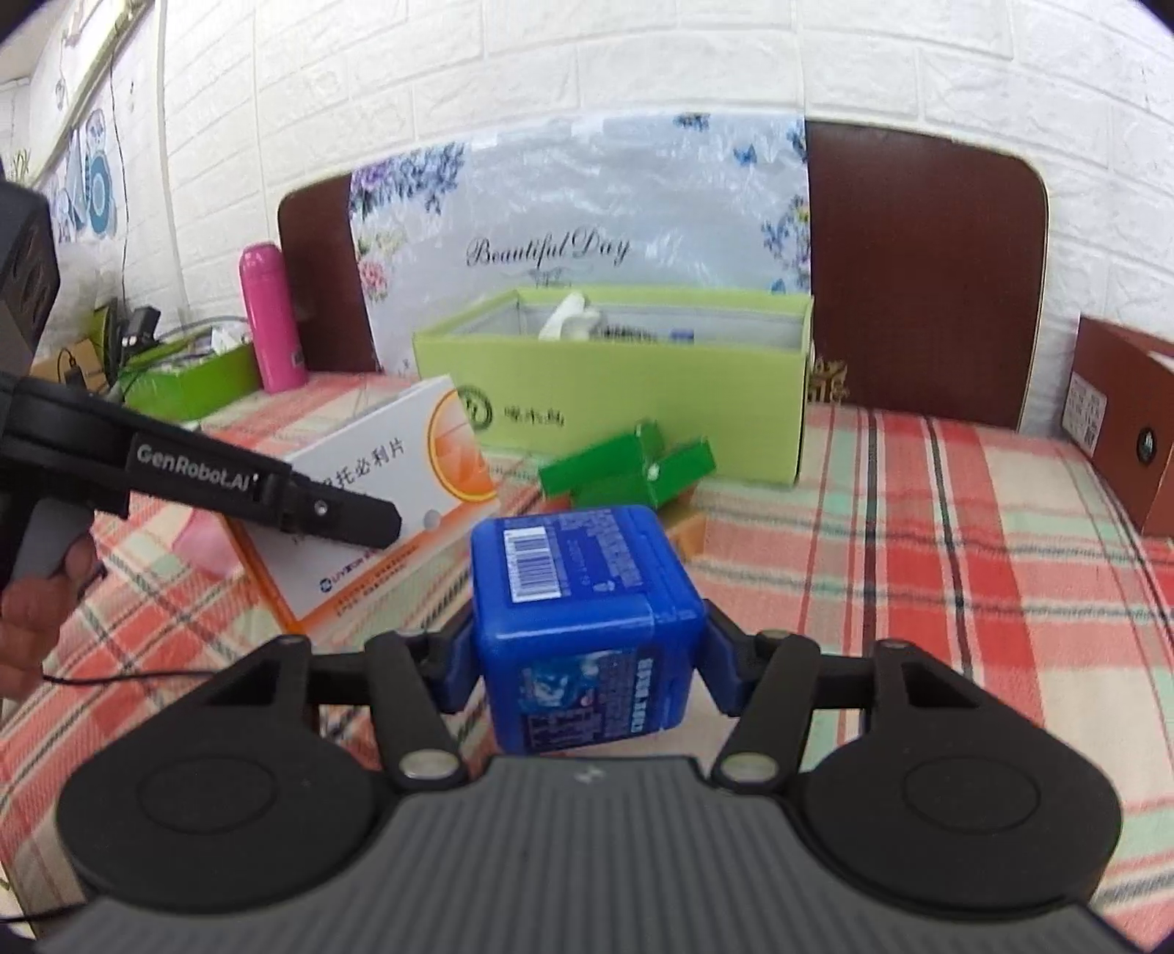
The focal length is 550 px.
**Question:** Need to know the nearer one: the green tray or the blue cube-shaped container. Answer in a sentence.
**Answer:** That's the blue cube-shaped container.

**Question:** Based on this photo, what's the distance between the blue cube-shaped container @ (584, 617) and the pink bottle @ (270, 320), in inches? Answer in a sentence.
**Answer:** I'd say 26.3 inches.

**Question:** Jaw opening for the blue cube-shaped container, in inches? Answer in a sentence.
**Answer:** I'd put it at 1.9 inches.

